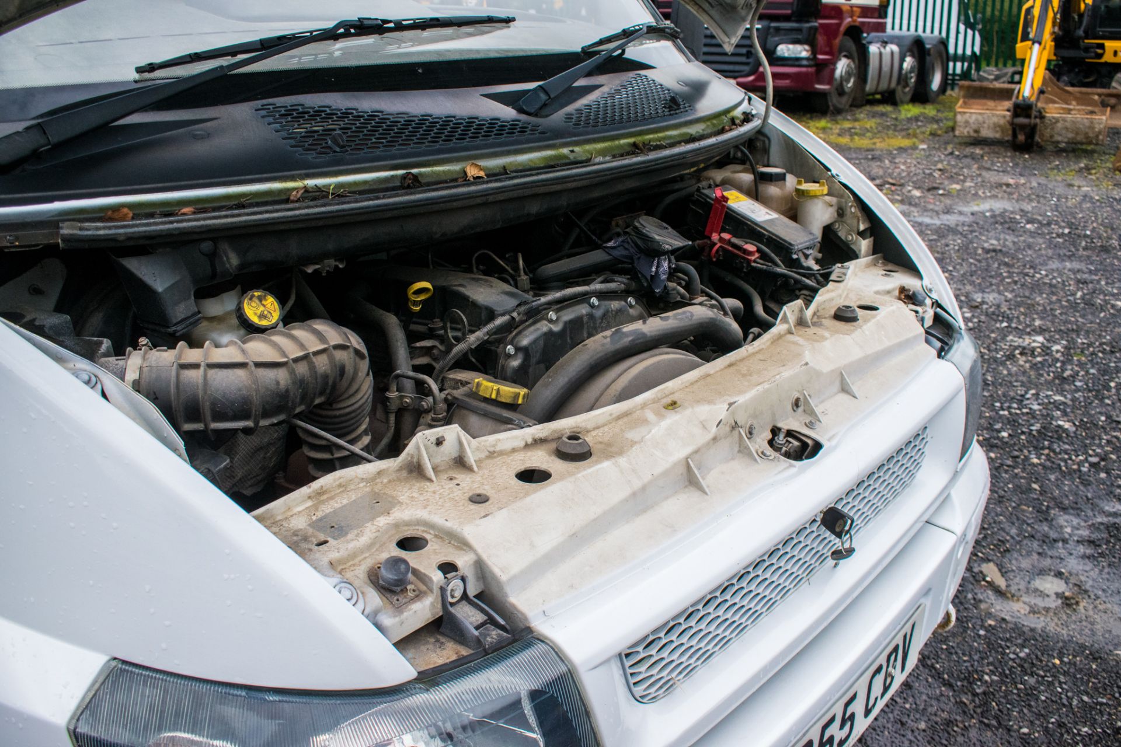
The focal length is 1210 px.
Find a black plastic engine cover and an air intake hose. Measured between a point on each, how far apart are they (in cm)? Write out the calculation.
Black plastic engine cover: pixel (561, 335), depth ≈ 170.0 cm
Air intake hose: pixel (266, 387), depth ≈ 139.9 cm
Offset across the image ≈ 34.9 cm
Depth offset = 170.0 - 139.9 = 30.1 cm
Straight-line distance = √(offset across the image² + depth offset²) = √(34.9² + 30.1²) = 46.1 cm
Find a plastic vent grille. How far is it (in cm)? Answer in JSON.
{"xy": [758, 585], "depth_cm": 142.4}
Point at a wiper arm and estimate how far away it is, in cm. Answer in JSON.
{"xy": [337, 32], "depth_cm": 160.1}
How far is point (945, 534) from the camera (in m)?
1.733
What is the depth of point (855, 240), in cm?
216.3
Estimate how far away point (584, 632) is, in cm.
123.5
